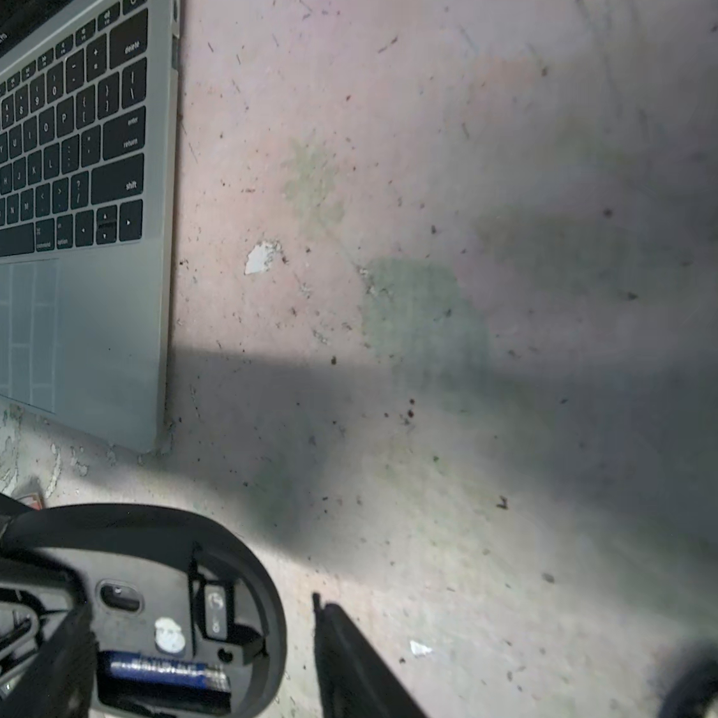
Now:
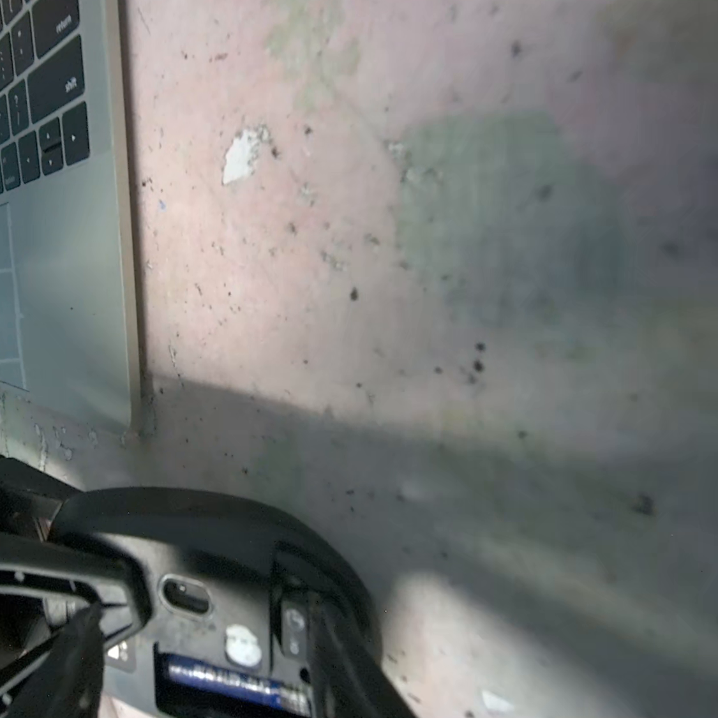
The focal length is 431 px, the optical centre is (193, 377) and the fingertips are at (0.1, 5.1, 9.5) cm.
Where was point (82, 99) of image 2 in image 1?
[139, 197]
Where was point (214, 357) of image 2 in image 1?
[227, 396]
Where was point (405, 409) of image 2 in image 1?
[364, 440]
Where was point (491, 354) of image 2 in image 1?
[418, 406]
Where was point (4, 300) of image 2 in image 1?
[44, 332]
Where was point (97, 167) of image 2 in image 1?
[147, 246]
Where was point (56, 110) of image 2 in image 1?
[115, 199]
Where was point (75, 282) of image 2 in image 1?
[115, 327]
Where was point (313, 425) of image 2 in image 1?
[301, 449]
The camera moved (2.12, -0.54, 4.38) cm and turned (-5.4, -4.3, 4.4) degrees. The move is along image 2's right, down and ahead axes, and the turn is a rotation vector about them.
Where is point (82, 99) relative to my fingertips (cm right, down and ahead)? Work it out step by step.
In image 1: (139, 197)
Lens distortion: small
Corrected for the turn = (139, 197) rotated by (5.4, 4.3, -4.4) degrees = (154, 153)
Parallax in x = 154 - 82 = 72 px
Pixels from centre = 154 - 193 = -39 px
Depth = (focal length * move right - pixels from centre * move ahead) / parallax = (431 * 2.12 - (-39) * 4.38) / 72 = (913.72 - (-170.82)) / 72 = 1084.54 / 72 = 15.1 cm
Right of the camera ≈ -3.9 cm
Down from the camera ≈ -9.1 cm
From the fingertips = (right, down, depth) - fingertips = (-3.9, -9.1, 15.1) - (0.1, 5.1, 9.5) = (-4.0, -14.2, 5.6) cm
Between the fingers? no
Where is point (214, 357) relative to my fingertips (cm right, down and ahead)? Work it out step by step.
In image 1: (227, 396)
Lens distortion: small
Corrected for the turn = (227, 396) rotated by (5.4, 4.3, -4.4) degrees = (260, 351)
Parallax in x = 260 - 214 = 46 px
Pixels from centre = 260 - 193 = 67 px
Depth = (focal length * move right - pixels from centre * move ahead) / parallax = (431 * 2.12 - 67 * 4.38) / 46 = (913.72 - 293.46) / 46 = 620.26 / 46 = 13.5 cm
Right of the camera = (x - centre x) * depth / focal length = (214 - 193) * 13.5 / 431 = 0.7 cm
Down from the camera = (y - centre y) * depth / focal length = (357 - 377) * 13.5 / 431 = -0.6 cm
From the fingertips = (right, down, depth) - fingertips = (0.7, -0.6, 13.5) - (0.1, 5.1, 9.5) = (0.6, -5.7, 4.0) cm
Between the fingers? no
